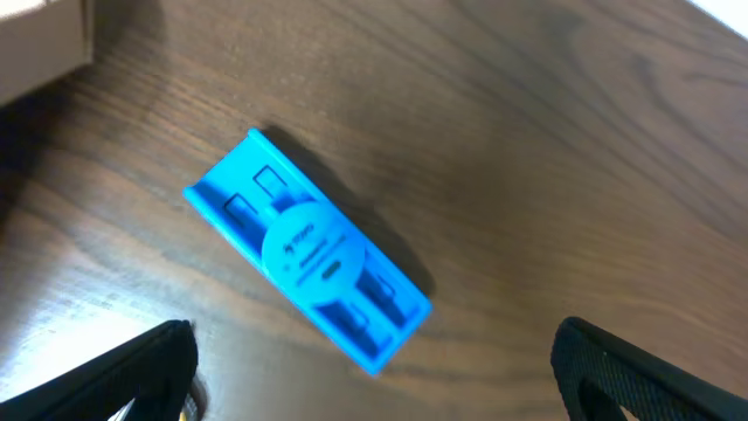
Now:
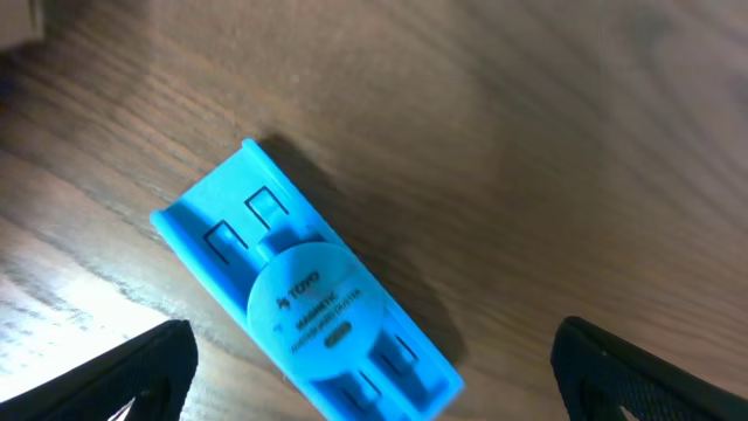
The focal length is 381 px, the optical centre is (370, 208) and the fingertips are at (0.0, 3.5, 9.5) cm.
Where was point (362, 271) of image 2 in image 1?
[347, 223]
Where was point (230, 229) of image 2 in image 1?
[243, 199]
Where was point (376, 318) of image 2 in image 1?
[360, 258]
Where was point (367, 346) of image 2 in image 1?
[354, 279]
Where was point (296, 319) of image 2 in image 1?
[299, 260]
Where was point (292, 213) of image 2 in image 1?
[290, 184]
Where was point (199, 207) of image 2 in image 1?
[217, 184]
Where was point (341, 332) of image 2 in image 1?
[333, 268]
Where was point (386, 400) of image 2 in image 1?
[373, 325]
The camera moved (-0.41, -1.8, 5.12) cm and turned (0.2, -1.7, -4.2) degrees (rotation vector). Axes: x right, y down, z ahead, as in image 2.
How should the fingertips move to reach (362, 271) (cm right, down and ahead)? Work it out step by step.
In image 1: (347, 223)
Lens distortion: small
Corrected for the turn = (347, 223) rotated by (-0.2, 1.7, 4.2) degrees = (357, 223)
Shift in y = 223 - 271 = -48 px
Pixels from centre = 223 - 208 = 15 px
Depth = (focal length * move down - pixels from centre * move ahead) / shift = (381 * (-1.8) - 15 * 5.12) / (-48) = (-685.8 - 76.8) / (-48) = -762.6 / (-48) = 15.9 cm
Right of the camera = (x - centre x) * depth / focal length = (362 - 370) * 15.9 / 381 = -0.3 cm
Down from the camera = (y - centre y) * depth / focal length = (271 - 208) * 15.9 / 381 = 2.6 cm
From the fingertips = (right, down, depth) - fingertips = (-0.3, 2.6, 15.9) - (0.0, 3.5, 9.5) = (-0.3, -0.9, 6.4) cm
Would the fingertips close on that exact spot? no
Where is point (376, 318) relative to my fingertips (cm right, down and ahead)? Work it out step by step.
In image 1: (360, 258)
Lens distortion: small
Corrected for the turn = (360, 258) rotated by (-0.2, 1.7, 4.2) degrees = (368, 259)
Shift in y = 259 - 318 = -59 px
Pixels from centre = 259 - 208 = 51 px
Depth = (focal length * move down - pixels from centre * move ahead) / shift = (381 * (-1.8) - 51 * 5.12) / (-59) = (-685.8 - 261.12) / (-59) = -946.92 / (-59) = 16.0 cm
Right of the camera = (x - centre x) * depth / focal length = (376 - 370) * 16.0 / 381 = 0.3 cm
Down from the camera = (y - centre y) * depth / focal length = (318 - 208) * 16.0 / 381 = 4.6 cm
From the fingertips = (right, down, depth) - fingertips = (0.3, 4.6, 16.0) - (0.0, 3.5, 9.5) = (0.3, 1.1, 6.5) cm
Would the fingertips close on that exact spot? no
